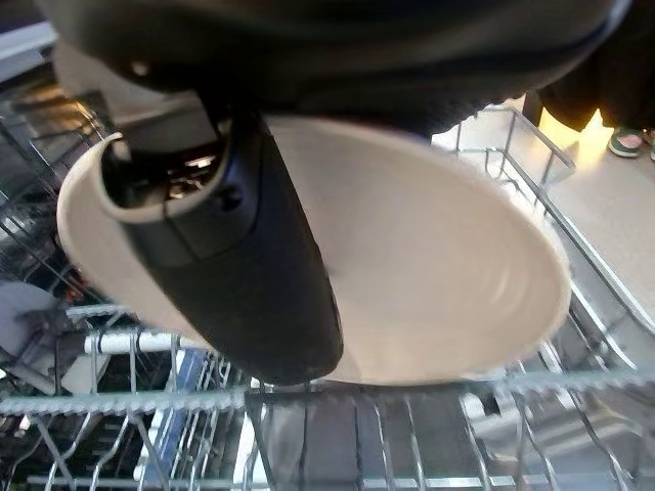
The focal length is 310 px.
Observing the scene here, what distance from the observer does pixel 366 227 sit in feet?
0.35

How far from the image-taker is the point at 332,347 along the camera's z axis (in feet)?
0.36

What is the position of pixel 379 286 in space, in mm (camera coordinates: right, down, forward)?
(23, 13, 135)

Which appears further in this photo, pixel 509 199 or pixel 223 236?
pixel 509 199

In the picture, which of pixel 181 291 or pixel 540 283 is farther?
pixel 540 283

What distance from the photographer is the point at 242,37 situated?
48mm

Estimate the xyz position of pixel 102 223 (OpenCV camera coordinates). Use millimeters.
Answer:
(-80, -12, 112)

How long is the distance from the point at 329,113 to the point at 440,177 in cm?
3.7

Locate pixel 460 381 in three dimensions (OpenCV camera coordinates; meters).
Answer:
(0.074, 0.069, 0.173)

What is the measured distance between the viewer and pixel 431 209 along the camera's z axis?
96mm

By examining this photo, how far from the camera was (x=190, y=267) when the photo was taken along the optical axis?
68 millimetres

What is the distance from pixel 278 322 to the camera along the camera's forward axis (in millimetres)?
85

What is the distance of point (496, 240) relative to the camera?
0.10 meters

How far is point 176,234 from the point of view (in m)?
0.06

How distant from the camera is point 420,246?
111 mm

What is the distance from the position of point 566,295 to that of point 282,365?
0.10 metres

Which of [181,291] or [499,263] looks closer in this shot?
[181,291]

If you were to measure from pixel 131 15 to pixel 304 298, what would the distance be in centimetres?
6.5

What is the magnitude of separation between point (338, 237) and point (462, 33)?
0.07 metres

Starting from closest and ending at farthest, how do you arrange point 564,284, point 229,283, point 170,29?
point 170,29
point 229,283
point 564,284

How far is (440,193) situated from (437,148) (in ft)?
0.05

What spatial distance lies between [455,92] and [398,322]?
11.7cm

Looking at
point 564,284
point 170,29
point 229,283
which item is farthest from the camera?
point 564,284
